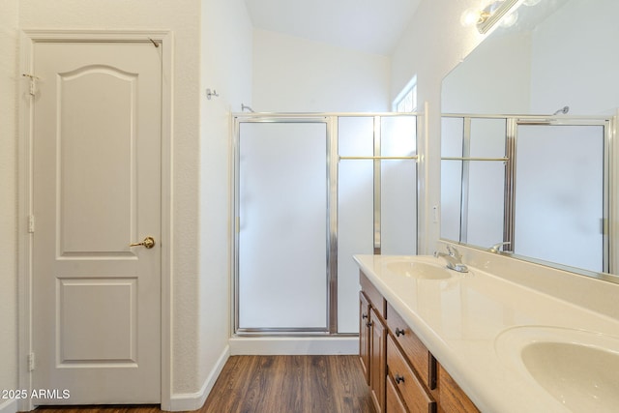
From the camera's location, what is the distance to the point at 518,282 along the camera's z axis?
1.02m

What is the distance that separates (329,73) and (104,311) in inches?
123

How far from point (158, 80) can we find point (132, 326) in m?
1.49

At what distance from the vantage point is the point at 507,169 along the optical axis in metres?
1.11

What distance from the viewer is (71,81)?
1.48m

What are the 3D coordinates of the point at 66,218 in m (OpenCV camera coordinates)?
(-1.46, 0.07, 1.48)

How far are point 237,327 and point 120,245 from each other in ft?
3.78

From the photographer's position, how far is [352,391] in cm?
164

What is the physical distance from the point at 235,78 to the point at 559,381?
265 centimetres

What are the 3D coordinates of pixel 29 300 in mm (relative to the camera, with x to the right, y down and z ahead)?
(-1649, 552, 1450)

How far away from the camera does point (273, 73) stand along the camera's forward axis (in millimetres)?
3023

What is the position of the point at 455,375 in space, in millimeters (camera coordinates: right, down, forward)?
(309, 360, 523)

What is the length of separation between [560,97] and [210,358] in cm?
225

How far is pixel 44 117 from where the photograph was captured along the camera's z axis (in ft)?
4.82

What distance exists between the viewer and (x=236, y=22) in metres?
2.29

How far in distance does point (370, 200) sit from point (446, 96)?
0.96m

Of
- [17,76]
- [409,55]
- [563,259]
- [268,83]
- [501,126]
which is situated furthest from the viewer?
[268,83]

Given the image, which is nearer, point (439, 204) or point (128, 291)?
point (128, 291)

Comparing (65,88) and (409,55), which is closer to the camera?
(65,88)

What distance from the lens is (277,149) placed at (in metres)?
2.27

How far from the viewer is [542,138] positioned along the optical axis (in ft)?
3.12

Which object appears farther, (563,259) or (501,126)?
(501,126)

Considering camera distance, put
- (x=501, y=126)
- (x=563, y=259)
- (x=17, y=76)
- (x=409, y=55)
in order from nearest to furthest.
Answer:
(x=563, y=259) < (x=501, y=126) < (x=17, y=76) < (x=409, y=55)
